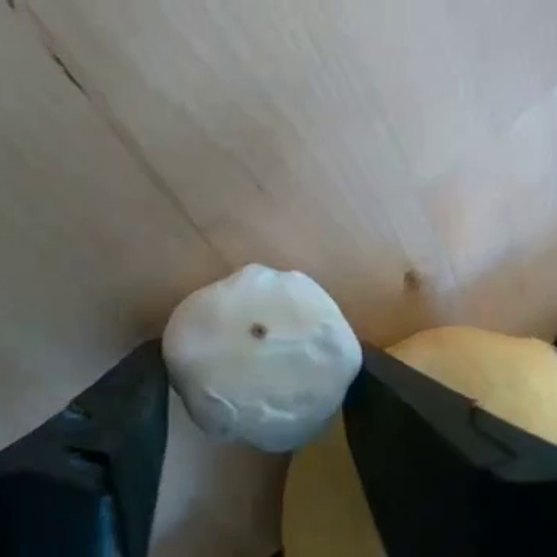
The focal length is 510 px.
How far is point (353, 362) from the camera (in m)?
0.091
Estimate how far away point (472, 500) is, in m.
0.063
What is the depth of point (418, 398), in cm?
7.7
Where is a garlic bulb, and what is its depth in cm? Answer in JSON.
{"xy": [260, 342], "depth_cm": 8.9}
